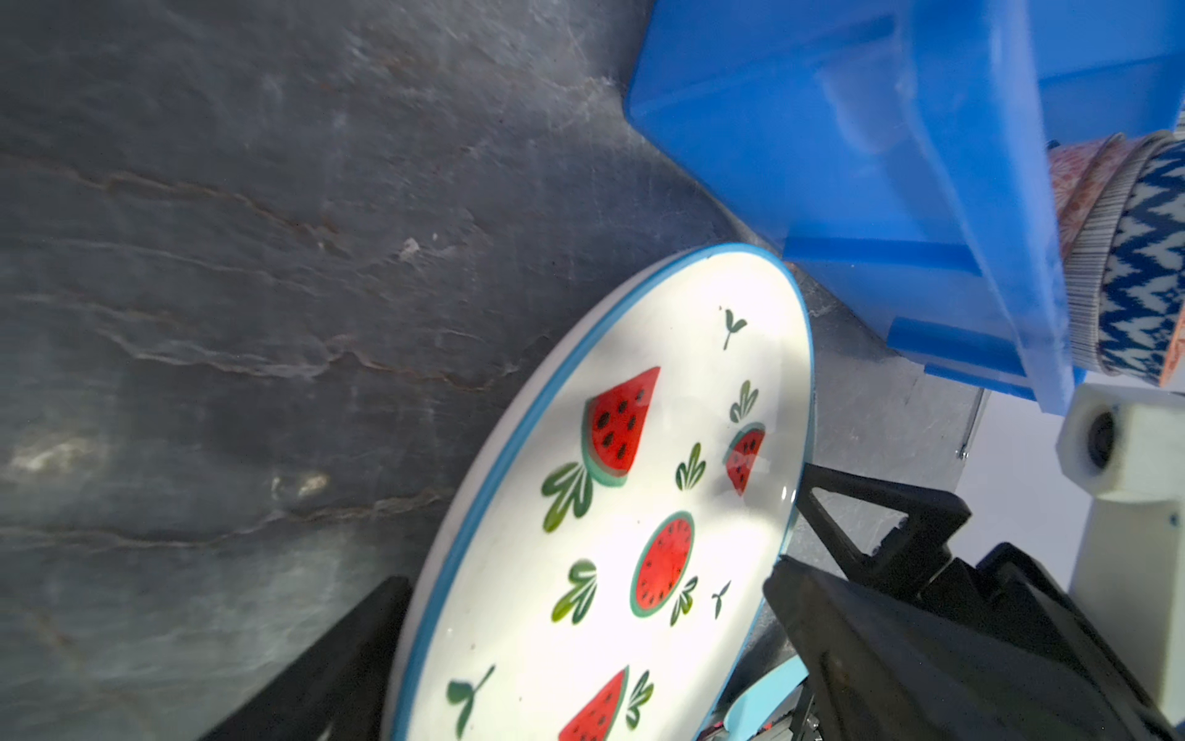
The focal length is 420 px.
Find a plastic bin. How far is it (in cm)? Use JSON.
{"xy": [853, 117], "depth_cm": 9.2}
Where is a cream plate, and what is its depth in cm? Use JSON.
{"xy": [615, 531], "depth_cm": 14.6}
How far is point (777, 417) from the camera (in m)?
0.198
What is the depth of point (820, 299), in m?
0.242
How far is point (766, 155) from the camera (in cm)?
12.1
